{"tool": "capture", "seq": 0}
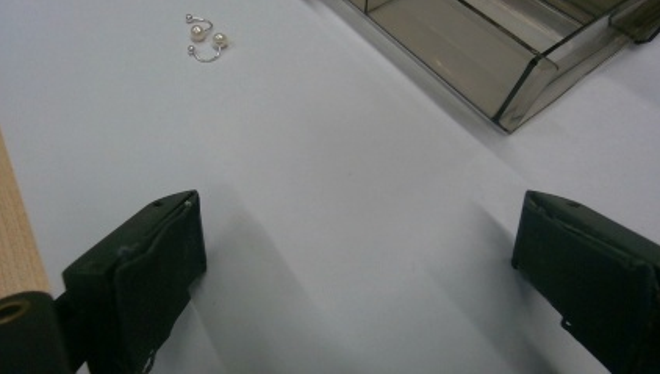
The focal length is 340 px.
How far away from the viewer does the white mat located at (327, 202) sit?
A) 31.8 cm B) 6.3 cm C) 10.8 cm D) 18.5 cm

C

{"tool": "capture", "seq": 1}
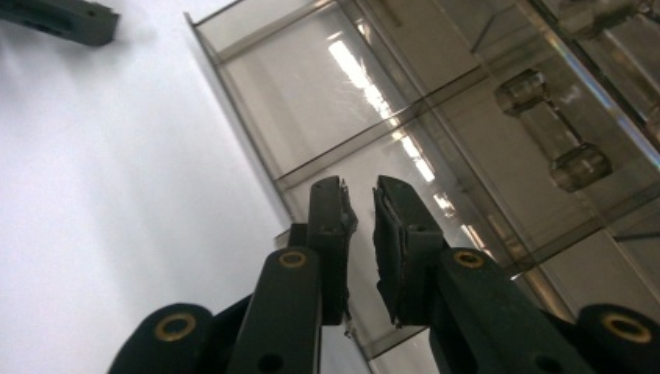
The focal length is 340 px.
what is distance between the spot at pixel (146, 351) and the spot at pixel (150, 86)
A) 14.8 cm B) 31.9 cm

A

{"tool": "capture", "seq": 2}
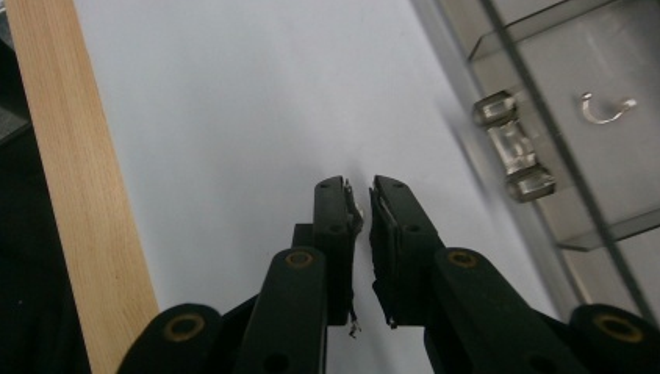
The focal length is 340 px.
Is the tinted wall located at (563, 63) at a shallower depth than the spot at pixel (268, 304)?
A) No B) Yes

A

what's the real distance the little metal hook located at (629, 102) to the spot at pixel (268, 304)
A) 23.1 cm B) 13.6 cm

B

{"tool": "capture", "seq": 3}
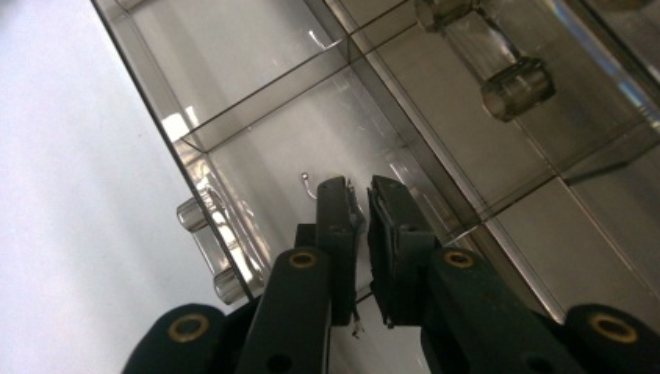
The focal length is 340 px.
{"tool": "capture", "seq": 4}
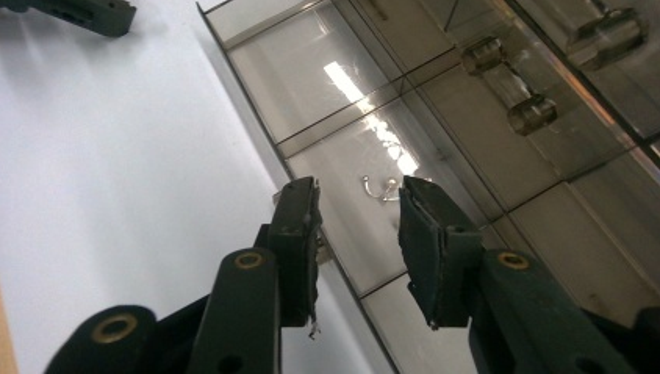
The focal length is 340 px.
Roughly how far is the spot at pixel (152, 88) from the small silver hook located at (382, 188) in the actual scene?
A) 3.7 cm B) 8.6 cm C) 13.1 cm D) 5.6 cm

C

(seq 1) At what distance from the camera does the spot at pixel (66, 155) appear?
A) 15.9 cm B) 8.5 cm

A

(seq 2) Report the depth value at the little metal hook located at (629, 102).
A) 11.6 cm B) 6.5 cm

A

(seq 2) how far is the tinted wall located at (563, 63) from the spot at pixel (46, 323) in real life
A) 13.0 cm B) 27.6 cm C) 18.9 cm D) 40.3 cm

B

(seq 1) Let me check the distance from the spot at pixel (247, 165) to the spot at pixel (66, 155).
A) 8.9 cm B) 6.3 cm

A

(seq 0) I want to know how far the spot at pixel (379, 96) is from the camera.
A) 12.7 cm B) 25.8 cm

A

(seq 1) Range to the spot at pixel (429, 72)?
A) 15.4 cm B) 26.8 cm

A

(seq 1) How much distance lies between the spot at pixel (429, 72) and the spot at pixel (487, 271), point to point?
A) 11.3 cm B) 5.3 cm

A

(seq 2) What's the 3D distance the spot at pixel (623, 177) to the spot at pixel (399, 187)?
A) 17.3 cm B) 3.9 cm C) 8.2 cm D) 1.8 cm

C

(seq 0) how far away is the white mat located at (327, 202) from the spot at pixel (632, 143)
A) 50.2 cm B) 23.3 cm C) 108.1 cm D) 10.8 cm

D

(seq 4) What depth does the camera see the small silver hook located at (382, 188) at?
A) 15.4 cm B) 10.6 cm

A

